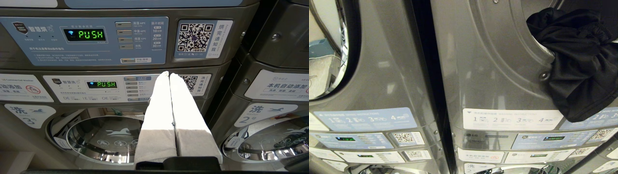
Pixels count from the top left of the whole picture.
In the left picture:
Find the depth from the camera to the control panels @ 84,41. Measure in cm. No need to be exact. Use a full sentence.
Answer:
The control panels @ 84,41 have a depth from the camera of 29 cm.
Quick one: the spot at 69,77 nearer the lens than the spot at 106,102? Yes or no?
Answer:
Yes
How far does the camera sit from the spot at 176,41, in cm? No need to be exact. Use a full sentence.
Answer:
Measured from the camera, the spot at 176,41 is 31 cm away.
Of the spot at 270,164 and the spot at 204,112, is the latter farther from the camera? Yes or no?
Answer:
No
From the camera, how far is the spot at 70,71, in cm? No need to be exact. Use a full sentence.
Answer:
The depth of the spot at 70,71 is 35 cm.
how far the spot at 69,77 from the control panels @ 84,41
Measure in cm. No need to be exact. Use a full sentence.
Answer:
As the crow flies, the spot at 69,77 to the control panels @ 84,41 is 12 cm.
